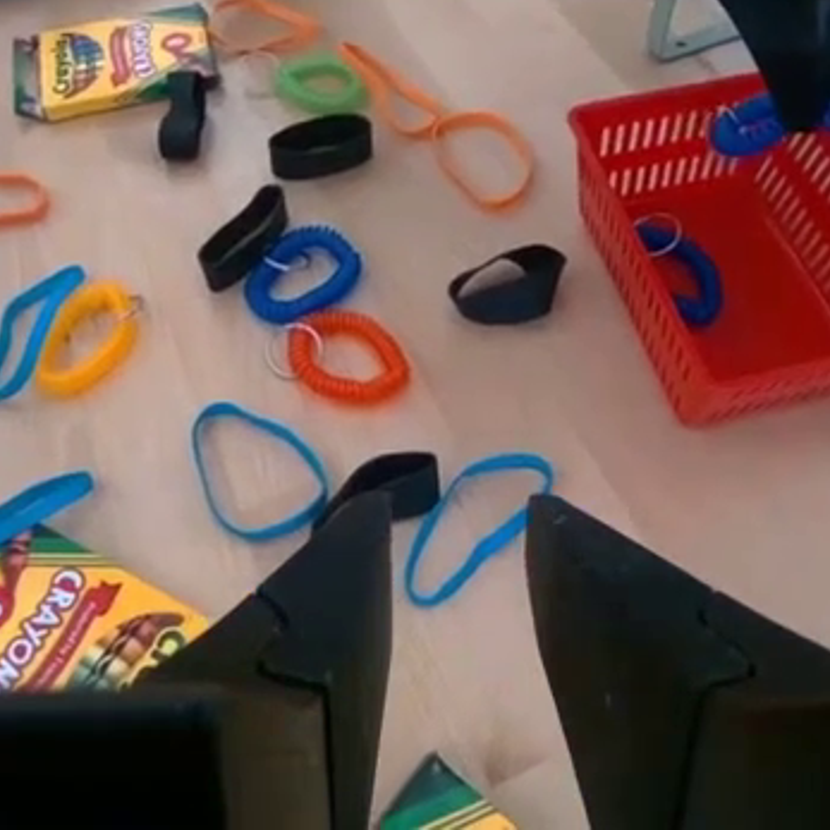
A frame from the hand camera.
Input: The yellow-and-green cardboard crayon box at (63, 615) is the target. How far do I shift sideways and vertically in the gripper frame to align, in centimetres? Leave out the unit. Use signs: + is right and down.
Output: [-13.2, 11.8]
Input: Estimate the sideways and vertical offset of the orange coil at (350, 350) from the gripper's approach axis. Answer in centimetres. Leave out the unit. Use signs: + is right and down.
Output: [-3.1, 4.8]
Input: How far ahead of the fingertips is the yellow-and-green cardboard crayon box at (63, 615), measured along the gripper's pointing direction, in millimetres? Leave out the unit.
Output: 139
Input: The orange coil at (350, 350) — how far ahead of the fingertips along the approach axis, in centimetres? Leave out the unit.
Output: 23.8
